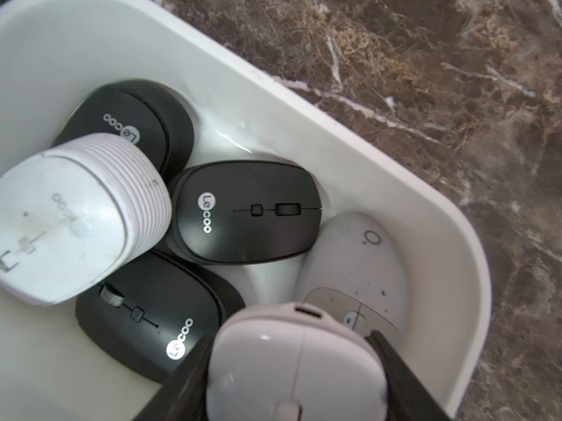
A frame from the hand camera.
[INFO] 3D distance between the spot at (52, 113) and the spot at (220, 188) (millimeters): 90
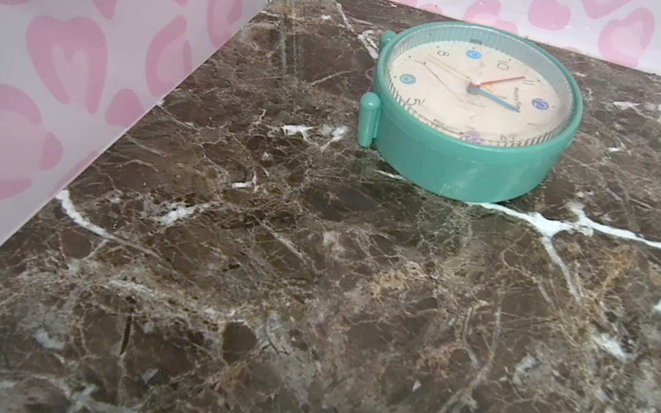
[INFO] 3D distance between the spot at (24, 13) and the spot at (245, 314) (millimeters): 200
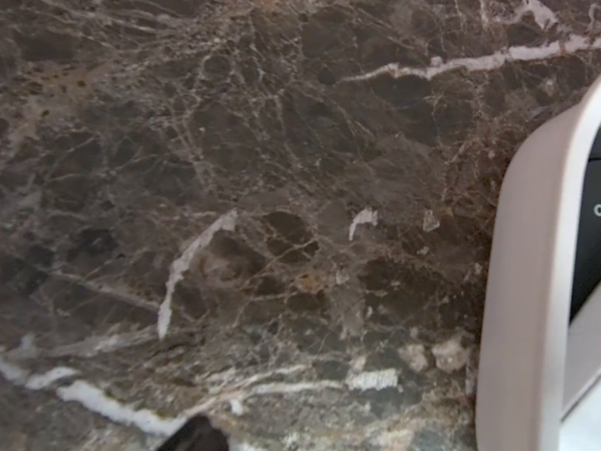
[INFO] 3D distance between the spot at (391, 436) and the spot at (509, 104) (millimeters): 120
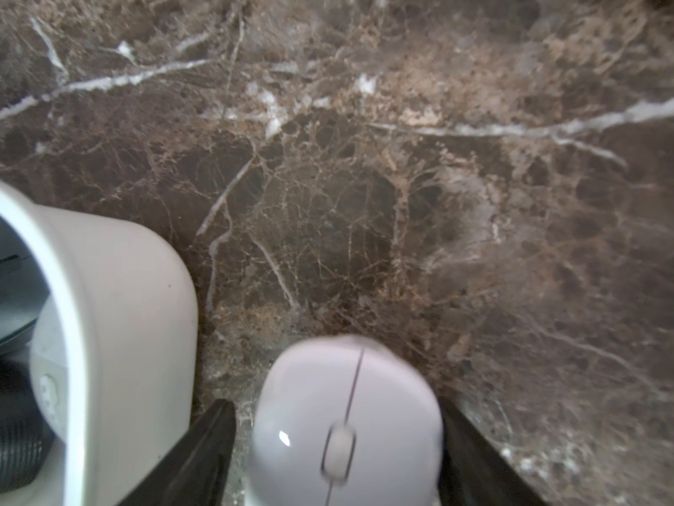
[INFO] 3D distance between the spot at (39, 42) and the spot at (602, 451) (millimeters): 321
